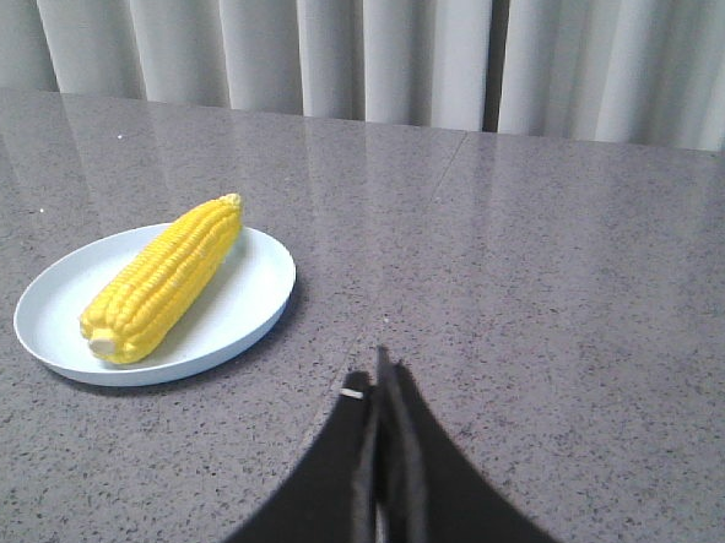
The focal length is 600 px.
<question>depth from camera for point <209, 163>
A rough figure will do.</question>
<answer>roughly 67 cm</answer>
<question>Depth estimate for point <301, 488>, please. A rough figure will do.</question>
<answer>roughly 8 cm</answer>
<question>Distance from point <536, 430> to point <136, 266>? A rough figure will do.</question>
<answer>roughly 26 cm</answer>
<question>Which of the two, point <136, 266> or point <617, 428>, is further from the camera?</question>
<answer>point <136, 266></answer>
